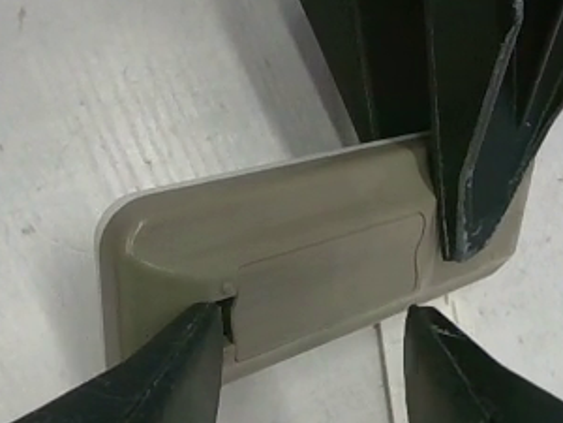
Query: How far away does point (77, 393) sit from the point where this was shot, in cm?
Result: Roughly 9.7 cm.
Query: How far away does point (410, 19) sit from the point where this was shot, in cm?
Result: Roughly 18.8 cm.
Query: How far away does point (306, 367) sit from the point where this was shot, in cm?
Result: Roughly 22.5 cm.
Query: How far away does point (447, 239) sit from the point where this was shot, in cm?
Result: Roughly 18.7 cm.
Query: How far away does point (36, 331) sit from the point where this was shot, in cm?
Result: Roughly 20.4 cm.
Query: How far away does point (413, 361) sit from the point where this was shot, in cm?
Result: Roughly 13.0 cm.
